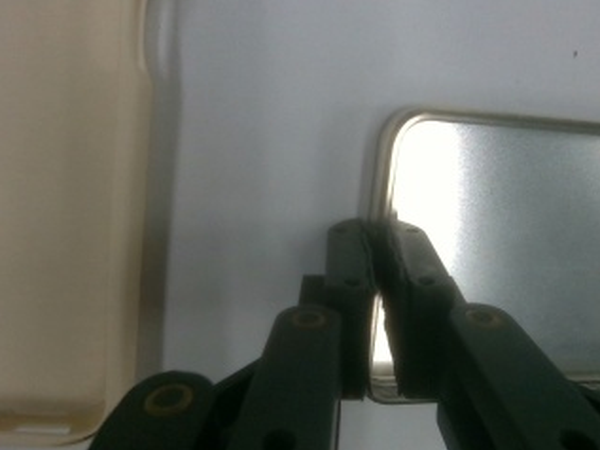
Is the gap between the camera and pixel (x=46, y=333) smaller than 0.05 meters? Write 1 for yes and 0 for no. 0
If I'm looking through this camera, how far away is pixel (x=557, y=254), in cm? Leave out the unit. 11.5
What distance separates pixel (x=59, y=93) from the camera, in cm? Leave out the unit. 9.3
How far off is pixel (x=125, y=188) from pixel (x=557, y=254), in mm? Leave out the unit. 119
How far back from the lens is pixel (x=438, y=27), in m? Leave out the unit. 0.094
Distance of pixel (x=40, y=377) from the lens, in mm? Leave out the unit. 114
